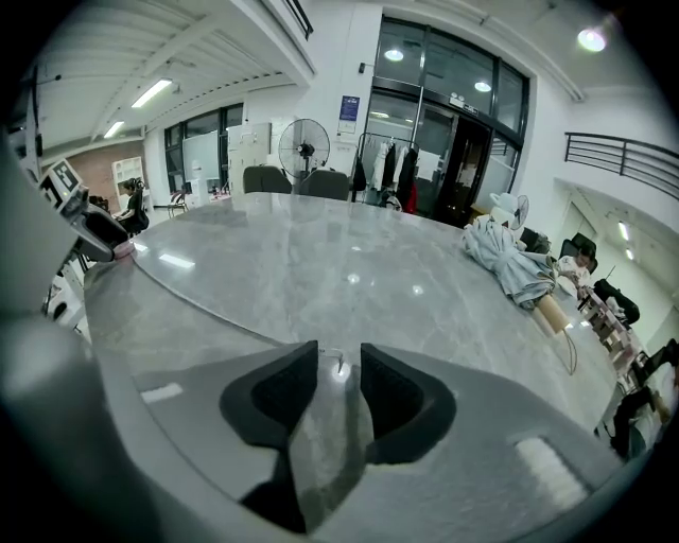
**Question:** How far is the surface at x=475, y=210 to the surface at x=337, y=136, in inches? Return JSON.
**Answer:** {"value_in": 117.0}

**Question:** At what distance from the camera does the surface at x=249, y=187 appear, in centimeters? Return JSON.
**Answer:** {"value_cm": 115.0}

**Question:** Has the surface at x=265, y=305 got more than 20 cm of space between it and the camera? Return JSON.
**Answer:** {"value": false}

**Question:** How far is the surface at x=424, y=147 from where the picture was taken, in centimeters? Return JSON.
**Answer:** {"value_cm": 240.3}

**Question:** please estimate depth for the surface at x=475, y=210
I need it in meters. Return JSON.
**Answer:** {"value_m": 2.530}

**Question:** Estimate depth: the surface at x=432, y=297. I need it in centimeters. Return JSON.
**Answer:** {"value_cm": 17.3}

